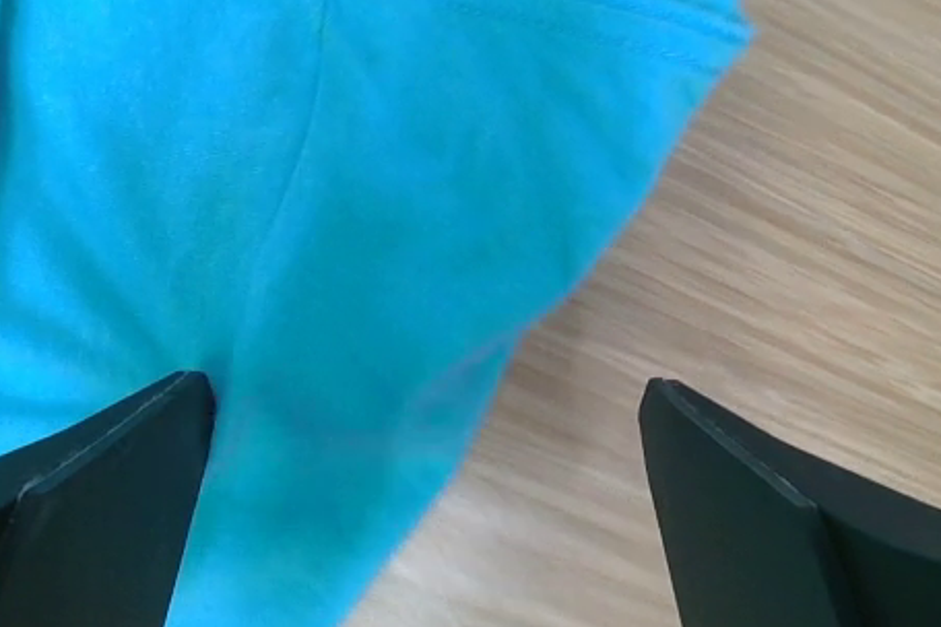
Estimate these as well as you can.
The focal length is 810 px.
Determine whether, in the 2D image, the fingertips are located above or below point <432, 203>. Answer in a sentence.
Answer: In the 2D image, the fingertips are below point <432, 203>.
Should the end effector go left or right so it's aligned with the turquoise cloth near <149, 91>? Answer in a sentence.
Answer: Relative to my fingers, the turquoise cloth near <149, 91> is on my left.
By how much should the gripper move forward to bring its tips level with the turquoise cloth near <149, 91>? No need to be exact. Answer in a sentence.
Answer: Counting only the direction the gripper points, the turquoise cloth near <149, 91> is ahead of the jaw tips by 4 cm.
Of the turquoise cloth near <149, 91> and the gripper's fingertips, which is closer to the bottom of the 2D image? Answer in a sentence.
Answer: The gripper's fingertips are nearer the bottom of the 2D image than the turquoise cloth near <149, 91>.
